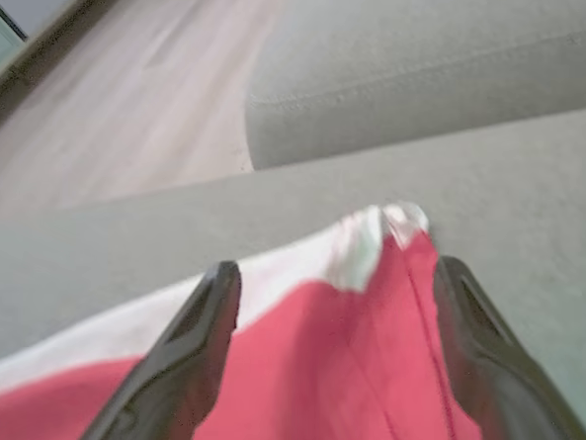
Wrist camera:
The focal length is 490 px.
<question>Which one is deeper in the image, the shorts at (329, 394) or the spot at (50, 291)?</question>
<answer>The spot at (50, 291), by depth.</answer>
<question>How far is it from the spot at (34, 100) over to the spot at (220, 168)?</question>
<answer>Somewhere around 146cm.</answer>
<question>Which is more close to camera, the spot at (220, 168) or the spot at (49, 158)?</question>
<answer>The spot at (220, 168) is nearer the lens.</answer>
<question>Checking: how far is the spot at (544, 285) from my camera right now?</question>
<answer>15cm from the camera.</answer>
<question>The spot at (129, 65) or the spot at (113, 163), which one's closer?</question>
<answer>The spot at (113, 163) is nearer.</answer>
